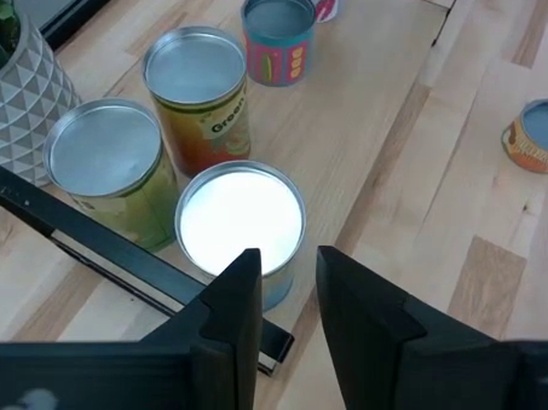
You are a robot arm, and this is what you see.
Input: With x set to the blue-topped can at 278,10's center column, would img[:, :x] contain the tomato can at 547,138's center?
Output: No.
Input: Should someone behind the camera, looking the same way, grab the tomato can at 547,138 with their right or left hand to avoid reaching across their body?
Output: Right.
